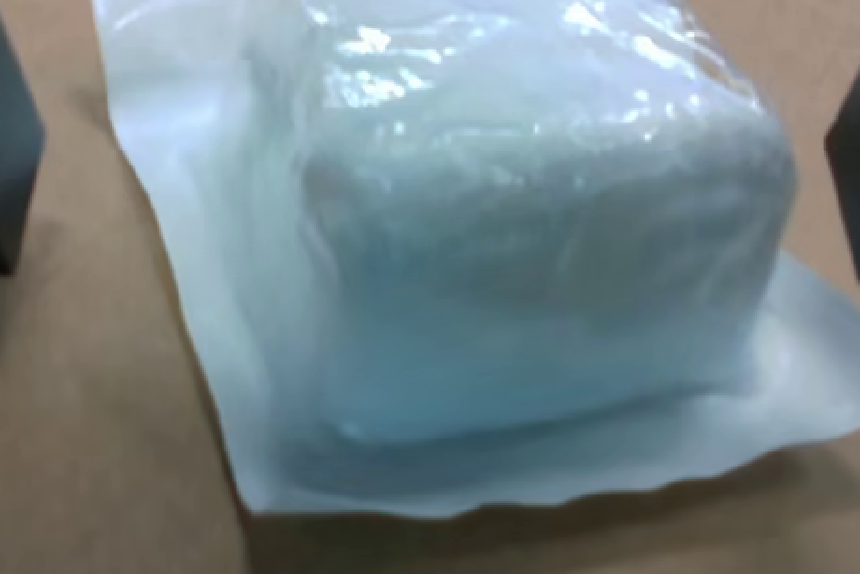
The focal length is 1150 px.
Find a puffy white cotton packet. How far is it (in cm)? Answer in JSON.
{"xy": [468, 186], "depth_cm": 9.9}
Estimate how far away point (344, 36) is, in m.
0.112
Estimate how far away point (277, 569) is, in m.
0.104
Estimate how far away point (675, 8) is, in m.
0.121
